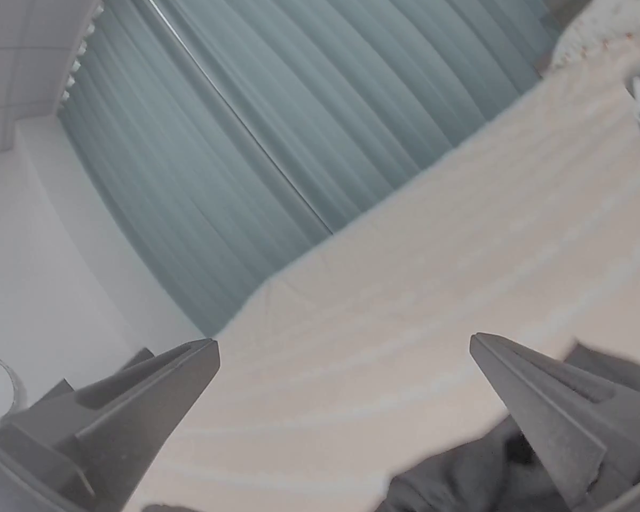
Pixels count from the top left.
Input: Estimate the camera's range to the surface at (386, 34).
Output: The z-distance from the camera to the surface at (386, 34) is 39.5 in.
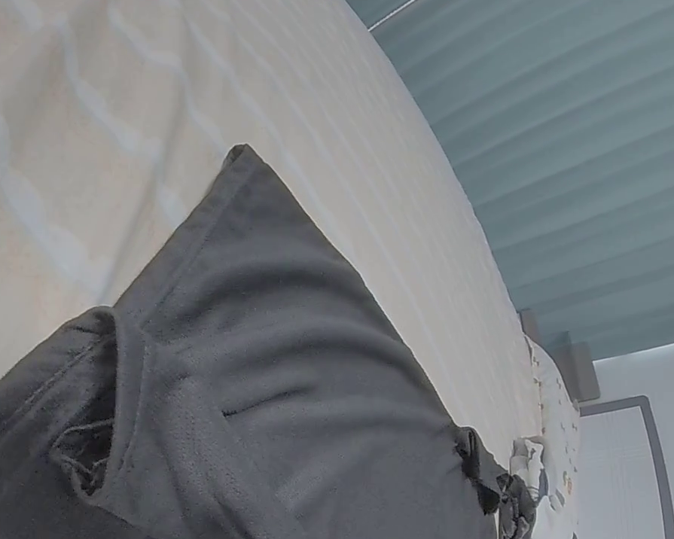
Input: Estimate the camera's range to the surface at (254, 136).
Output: The z-distance from the camera to the surface at (254, 136) is 11.9 in.
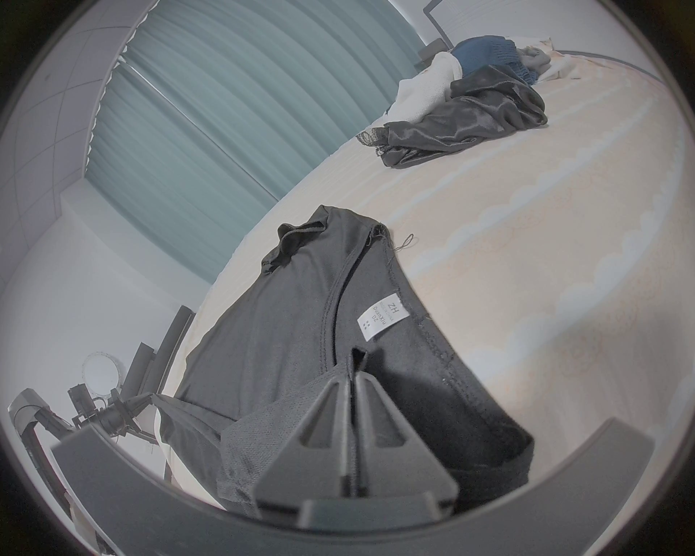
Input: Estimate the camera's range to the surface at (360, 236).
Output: The z-distance from the camera to the surface at (360, 236) is 7.2 in.
